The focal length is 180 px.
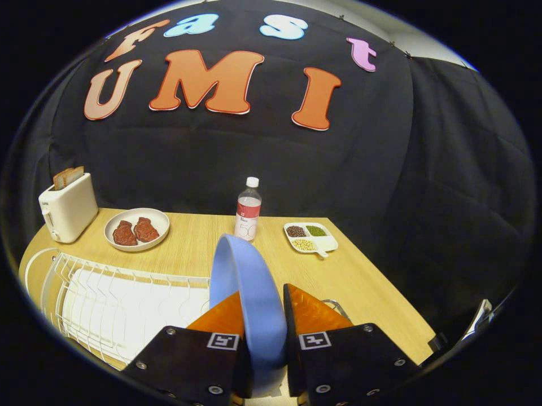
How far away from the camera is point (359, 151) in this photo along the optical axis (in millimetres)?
688

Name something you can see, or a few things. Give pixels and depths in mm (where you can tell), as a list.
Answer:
- white wire dish rack [116, 304]
- water bottle [248, 211]
- wooden table [364, 282]: 372 mm
- white toaster [68, 211]
- light blue plate [247, 282]: 105 mm

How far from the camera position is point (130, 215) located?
18.08 inches

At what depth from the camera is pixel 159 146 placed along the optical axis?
1.736 feet

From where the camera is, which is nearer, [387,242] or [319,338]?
[319,338]

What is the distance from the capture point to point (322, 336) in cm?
6.0

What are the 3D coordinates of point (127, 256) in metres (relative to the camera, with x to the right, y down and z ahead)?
(-0.343, 0.142, 0.325)

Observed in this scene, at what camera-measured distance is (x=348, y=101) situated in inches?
23.09

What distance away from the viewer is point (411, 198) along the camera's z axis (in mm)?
675

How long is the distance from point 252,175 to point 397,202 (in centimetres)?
69.0

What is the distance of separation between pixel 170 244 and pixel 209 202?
0.282 m

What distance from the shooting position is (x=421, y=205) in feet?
2.071

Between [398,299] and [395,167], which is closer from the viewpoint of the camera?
[398,299]

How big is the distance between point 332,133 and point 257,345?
0.740 m

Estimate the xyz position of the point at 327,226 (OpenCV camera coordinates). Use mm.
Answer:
(211, 101, 660)

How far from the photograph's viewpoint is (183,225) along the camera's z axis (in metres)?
0.521

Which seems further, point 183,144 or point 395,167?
point 395,167

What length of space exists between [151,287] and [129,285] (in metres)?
0.052
